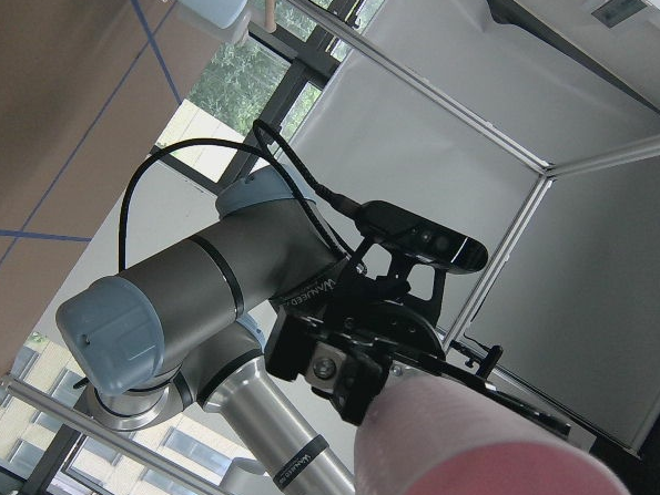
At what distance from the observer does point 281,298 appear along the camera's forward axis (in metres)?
0.419

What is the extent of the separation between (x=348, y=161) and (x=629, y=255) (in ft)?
5.292

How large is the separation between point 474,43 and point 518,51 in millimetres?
252

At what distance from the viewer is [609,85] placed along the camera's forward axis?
2.886 metres

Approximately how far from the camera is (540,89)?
2.847m

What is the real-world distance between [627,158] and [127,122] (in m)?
1.032

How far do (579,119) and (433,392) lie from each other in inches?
122.46

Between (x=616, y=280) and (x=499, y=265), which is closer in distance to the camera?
(x=499, y=265)

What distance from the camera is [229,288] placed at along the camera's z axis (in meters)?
0.397

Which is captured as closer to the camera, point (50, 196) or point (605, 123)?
point (50, 196)

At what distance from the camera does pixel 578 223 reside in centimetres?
278.7

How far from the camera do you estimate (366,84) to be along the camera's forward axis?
267.4cm

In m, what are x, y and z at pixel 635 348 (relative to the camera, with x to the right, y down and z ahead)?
(1.657, 0.549, 2.802)

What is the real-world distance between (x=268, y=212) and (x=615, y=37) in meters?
2.832

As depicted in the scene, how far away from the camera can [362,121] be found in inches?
104.91

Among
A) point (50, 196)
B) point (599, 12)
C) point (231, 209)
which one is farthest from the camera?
point (599, 12)

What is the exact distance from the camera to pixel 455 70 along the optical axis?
2801mm

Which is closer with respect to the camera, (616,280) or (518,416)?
(518,416)

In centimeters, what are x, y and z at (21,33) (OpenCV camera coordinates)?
(-33.5, -23.3, 55.8)

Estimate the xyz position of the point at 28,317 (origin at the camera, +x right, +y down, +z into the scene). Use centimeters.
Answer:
(-66.0, 15.3, 111.9)

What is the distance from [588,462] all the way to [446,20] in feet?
9.852

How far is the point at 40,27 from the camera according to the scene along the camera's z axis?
22.91 inches

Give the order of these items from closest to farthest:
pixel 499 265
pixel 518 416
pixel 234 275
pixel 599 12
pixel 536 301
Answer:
pixel 518 416
pixel 234 275
pixel 499 265
pixel 599 12
pixel 536 301
